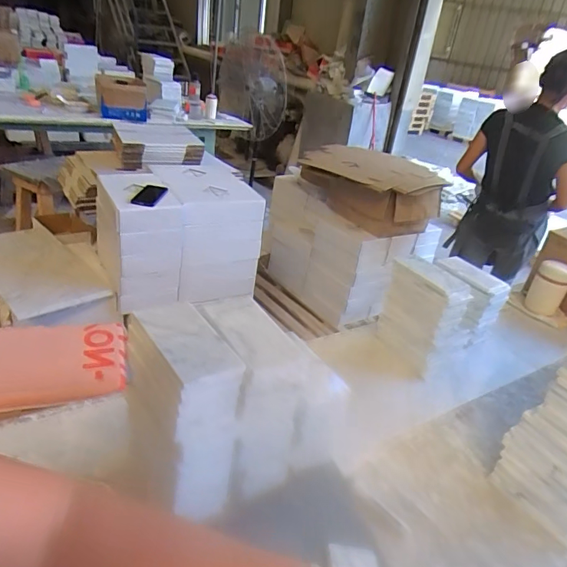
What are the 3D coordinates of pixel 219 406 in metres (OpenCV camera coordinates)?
(-0.075, 0.144, 0.535)

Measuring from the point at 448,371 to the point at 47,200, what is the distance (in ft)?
6.528

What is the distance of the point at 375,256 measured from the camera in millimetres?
2292

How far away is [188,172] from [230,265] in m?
0.409

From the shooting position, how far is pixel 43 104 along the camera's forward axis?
2.414m

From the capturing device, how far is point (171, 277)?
1.569 meters

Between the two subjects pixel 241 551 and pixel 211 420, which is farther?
pixel 211 420

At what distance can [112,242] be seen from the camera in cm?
189.5

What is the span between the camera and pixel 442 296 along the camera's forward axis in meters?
0.939

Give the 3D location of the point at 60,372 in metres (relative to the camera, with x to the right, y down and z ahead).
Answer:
(-0.531, 0.211, 1.089)

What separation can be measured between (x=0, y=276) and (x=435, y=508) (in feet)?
5.012

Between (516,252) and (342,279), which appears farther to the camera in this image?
(342,279)

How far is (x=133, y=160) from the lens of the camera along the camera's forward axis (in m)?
1.797

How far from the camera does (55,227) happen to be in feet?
6.975

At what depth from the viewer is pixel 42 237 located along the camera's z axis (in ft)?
6.072

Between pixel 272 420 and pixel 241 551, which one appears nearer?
pixel 241 551

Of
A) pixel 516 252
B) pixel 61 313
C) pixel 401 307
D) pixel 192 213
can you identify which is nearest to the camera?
pixel 401 307

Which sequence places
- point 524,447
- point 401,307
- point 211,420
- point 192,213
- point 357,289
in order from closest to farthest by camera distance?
point 211,420, point 524,447, point 401,307, point 192,213, point 357,289

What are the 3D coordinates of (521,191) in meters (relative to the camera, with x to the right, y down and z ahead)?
(1.014, -0.392, 1.945)

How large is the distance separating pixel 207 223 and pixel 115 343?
620 mm

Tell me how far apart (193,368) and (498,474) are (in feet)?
1.983

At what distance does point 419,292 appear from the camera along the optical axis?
0.999 metres

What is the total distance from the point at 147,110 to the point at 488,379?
237.4 cm
